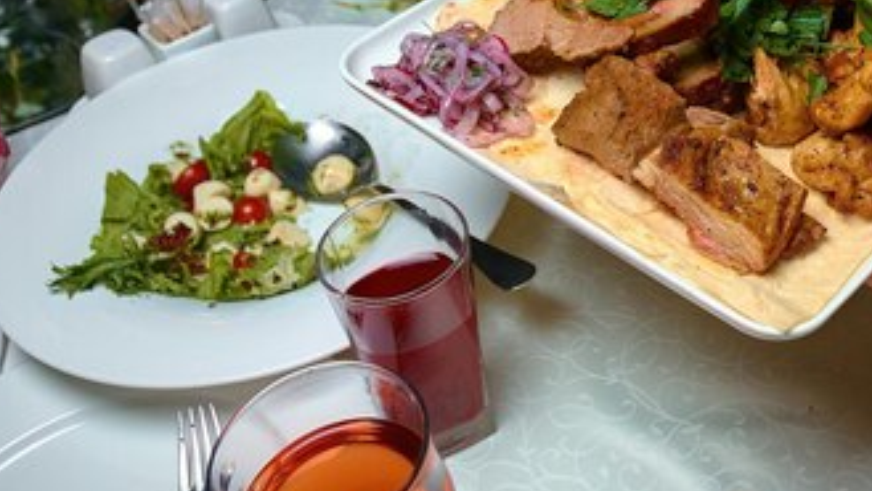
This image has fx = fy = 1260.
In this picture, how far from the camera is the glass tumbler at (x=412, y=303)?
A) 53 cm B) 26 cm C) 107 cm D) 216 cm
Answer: A)
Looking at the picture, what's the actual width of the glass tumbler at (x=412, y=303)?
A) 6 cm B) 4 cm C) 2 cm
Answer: A)
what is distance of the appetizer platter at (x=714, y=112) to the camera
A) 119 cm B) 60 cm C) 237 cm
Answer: B)
